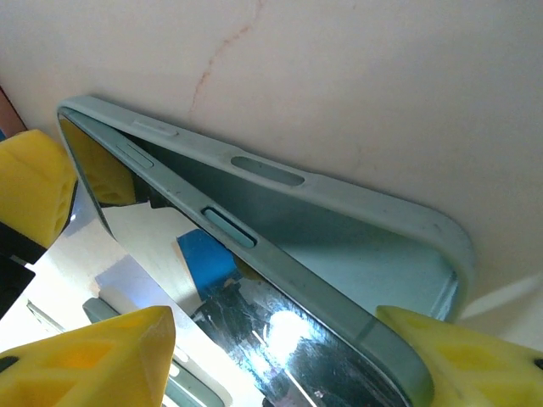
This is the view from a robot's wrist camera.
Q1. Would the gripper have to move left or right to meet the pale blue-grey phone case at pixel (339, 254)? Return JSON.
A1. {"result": "right"}

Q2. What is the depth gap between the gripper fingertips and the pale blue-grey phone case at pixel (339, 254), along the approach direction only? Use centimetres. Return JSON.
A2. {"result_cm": 0.5}

